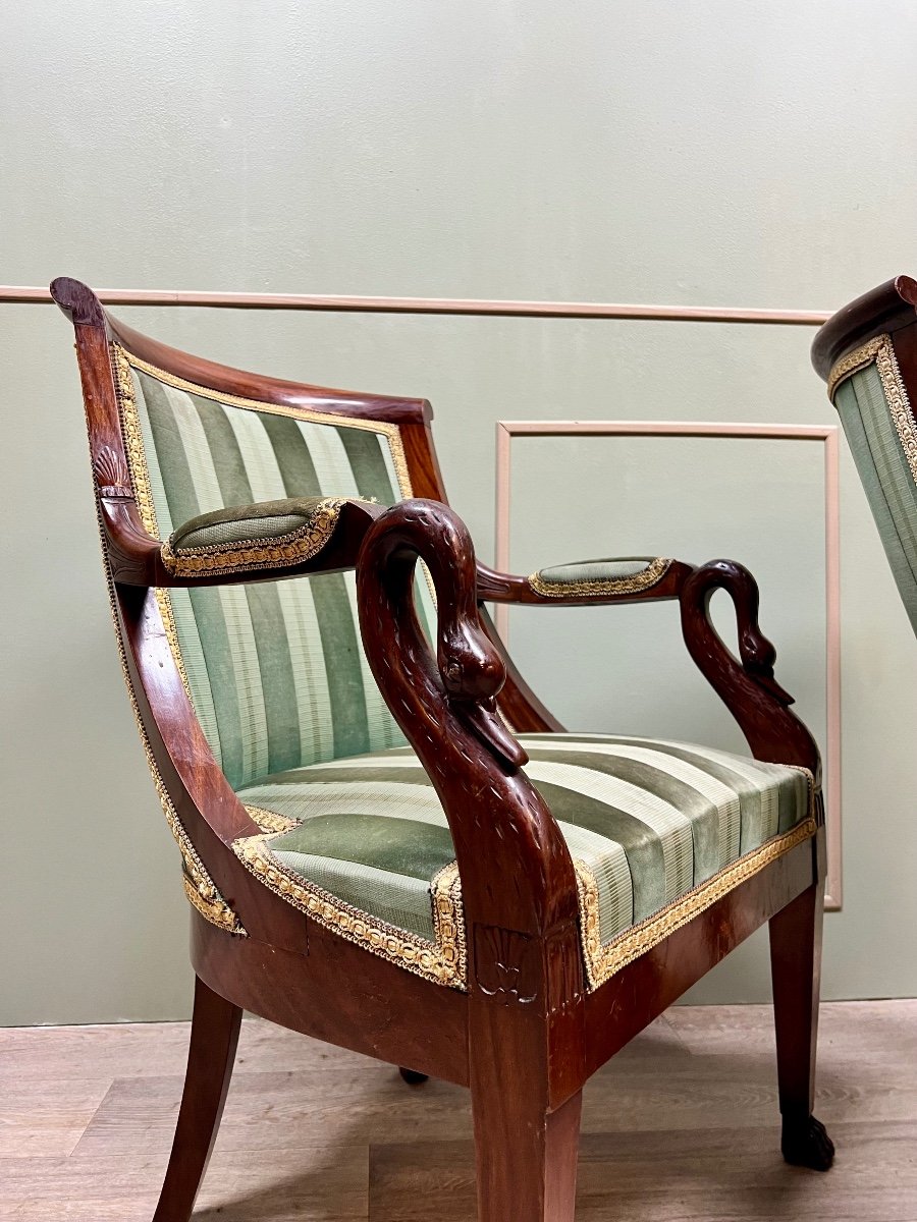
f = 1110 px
Input: How much does the striped seat cushion measure along its longest side?
Output: 20.8 inches.
Input: What's the distance from my viewpoint to the chair backrest at (x=276, y=628)?
Output: 53.6 inches.
Input: Depth estimate for the gold decorative galloon at (x=673, y=910), please.
Output: 40.4 inches.
Input: distance from the gold decorative galloon at (x=673, y=910) to the chair backrest at (x=276, y=628)?
Output: 23.5 inches.
